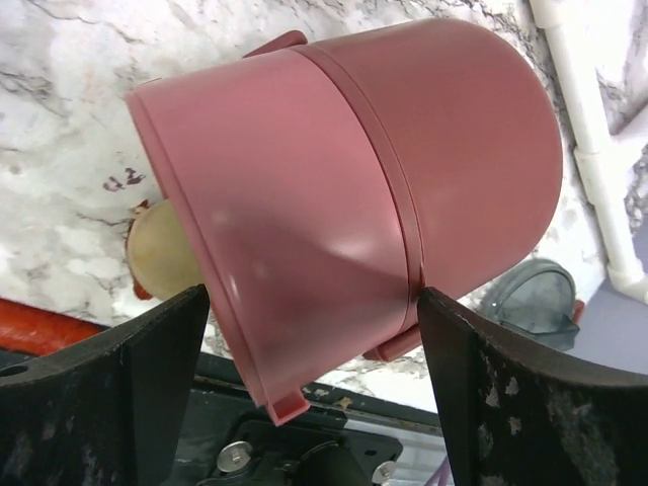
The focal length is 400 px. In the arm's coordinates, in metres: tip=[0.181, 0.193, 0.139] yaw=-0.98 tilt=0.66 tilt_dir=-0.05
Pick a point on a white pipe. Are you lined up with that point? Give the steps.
White pipe: at (599, 184)
Spot straight below the gripper: (311, 297)
Error right in the image ~ 0.342 m
Error up in the image ~ -0.009 m (measured in the arm's xy plane; from this camera angle, the point appears above the landing spot)
Image right, in the arm's axes = (cos(yaw), sin(yaw)) = (cos(-0.98), sin(-0.98)) = (0.557, -0.830)
Image up, in the arm's axes = (-sin(yaw), cos(yaw)) = (0.830, 0.557)
Move = error right * image right + error up * image up = 0.342 * (0.557, -0.830) + (-0.009) * (0.830, 0.557) = (0.183, -0.289) m
Goal = tip + move = (0.181, 0.193) + (0.183, -0.289) = (0.364, -0.096) m
Distance to move = sqrt(0.183**2 + (-0.289)**2) = 0.342 m
Lined up (within 0.02 m)? 0.342 >= 0.02, so no
